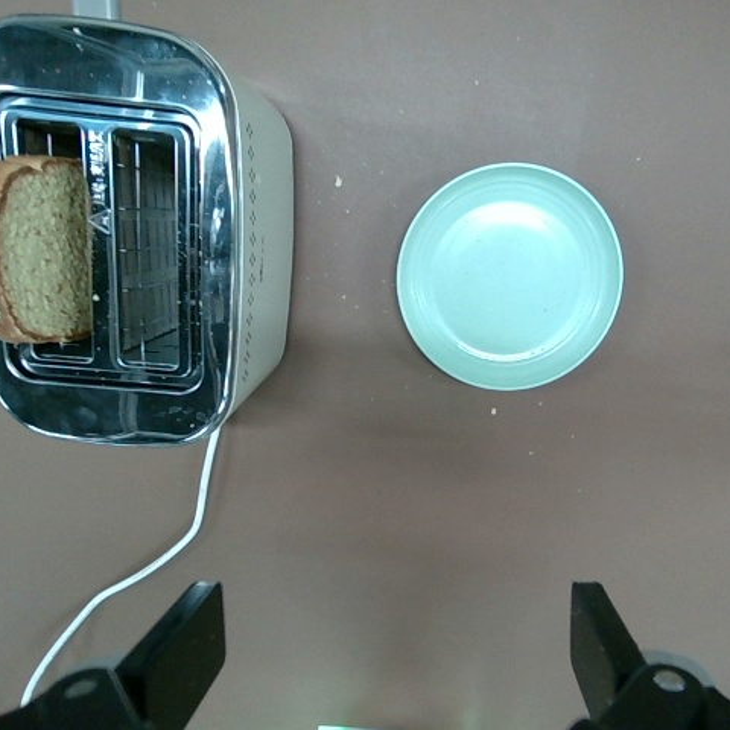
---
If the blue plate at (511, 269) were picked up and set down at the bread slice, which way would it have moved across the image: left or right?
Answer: left
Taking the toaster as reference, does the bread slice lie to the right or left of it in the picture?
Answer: left
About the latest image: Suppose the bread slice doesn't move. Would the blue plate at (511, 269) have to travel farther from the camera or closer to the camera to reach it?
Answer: closer
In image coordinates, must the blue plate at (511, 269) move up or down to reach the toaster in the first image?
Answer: up
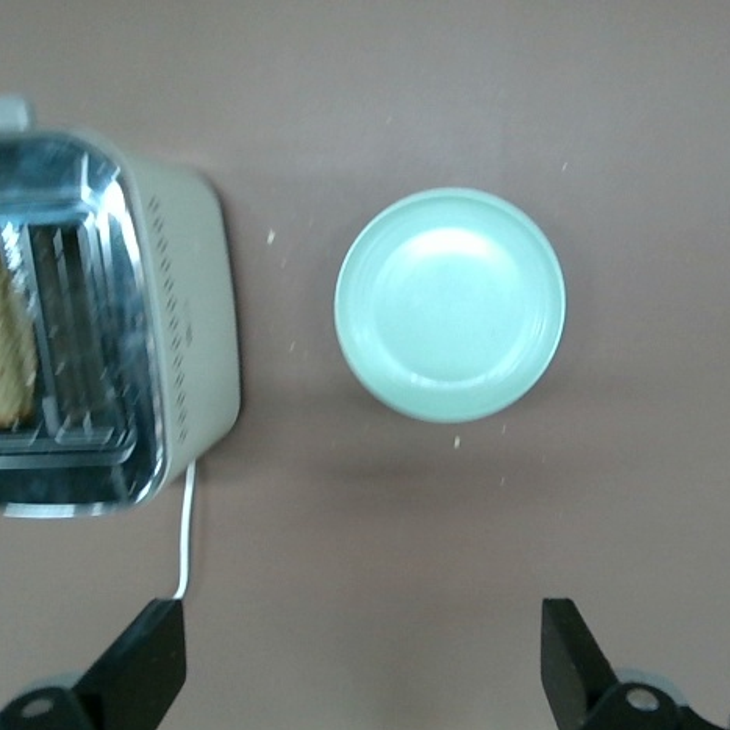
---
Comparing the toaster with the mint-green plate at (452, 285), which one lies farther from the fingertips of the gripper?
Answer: mint-green plate
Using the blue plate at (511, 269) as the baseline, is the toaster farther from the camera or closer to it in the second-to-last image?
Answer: closer
